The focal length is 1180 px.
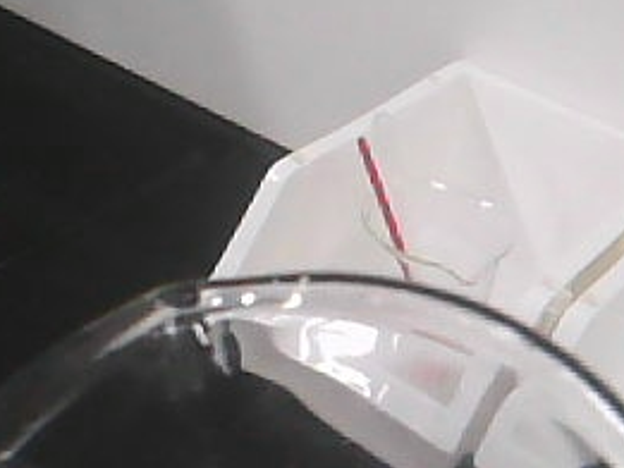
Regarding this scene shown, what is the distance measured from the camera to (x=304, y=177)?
1.988 feet

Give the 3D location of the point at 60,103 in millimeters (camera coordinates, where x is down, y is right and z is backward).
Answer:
(-93, -178, -846)

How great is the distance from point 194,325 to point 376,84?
2.205 ft

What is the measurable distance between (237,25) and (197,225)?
16.5 cm

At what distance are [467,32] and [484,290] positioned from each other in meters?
0.166

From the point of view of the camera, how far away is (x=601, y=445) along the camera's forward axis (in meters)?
0.107

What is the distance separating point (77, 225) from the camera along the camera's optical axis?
28.56 inches

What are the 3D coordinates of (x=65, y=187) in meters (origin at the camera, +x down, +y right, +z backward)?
(-0.030, -0.157, -0.758)

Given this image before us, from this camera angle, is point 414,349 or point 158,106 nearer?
point 414,349

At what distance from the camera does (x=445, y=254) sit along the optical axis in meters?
0.648

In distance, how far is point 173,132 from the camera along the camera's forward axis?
83.4cm

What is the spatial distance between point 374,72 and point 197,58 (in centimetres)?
15.3

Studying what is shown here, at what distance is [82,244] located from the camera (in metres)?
0.710

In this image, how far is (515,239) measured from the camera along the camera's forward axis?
27.76 inches

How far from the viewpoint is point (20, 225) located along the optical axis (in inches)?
28.24

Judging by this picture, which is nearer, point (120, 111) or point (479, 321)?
point (479, 321)

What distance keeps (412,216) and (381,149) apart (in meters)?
0.040

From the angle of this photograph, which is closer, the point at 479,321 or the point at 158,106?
the point at 479,321

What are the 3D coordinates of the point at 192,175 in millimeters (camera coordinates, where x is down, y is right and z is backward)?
(-39, -80, -793)

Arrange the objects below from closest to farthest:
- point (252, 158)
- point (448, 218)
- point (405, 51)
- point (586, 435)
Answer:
point (586, 435) < point (448, 218) < point (405, 51) < point (252, 158)

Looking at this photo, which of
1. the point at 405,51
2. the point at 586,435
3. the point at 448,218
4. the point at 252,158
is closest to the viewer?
the point at 586,435

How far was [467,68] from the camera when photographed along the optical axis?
726mm

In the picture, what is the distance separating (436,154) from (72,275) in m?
0.223
